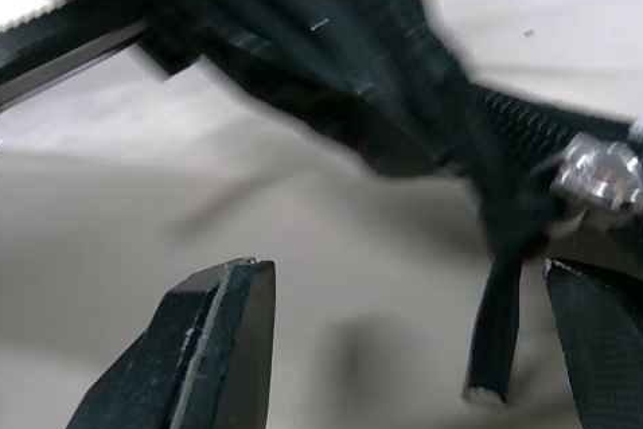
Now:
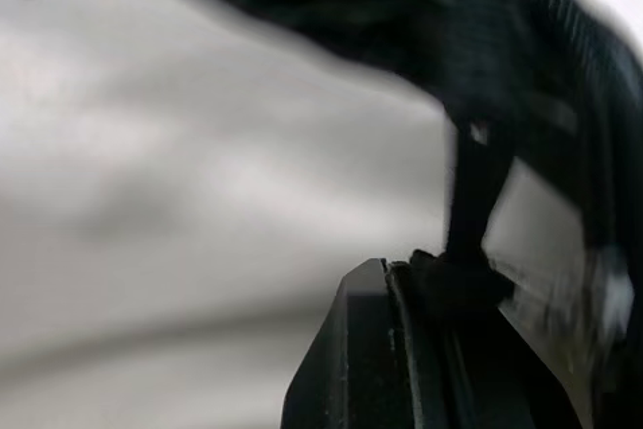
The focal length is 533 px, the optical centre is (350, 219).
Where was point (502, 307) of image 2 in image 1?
on the gripper
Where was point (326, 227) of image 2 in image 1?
hidden
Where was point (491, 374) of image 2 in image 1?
on the gripper
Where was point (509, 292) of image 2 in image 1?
on the gripper
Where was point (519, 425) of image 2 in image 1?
on the gripper
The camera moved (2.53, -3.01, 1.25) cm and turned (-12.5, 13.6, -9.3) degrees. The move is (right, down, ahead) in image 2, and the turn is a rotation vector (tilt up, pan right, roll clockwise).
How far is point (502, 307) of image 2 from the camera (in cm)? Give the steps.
Same point in image 1: it moves with the camera, so can't triangulate
Estimated depth ≈ 7.2 cm
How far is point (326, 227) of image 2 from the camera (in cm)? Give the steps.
Same point in image 1: hidden, so can't triangulate
Estimated depth ≈ 14.2 cm
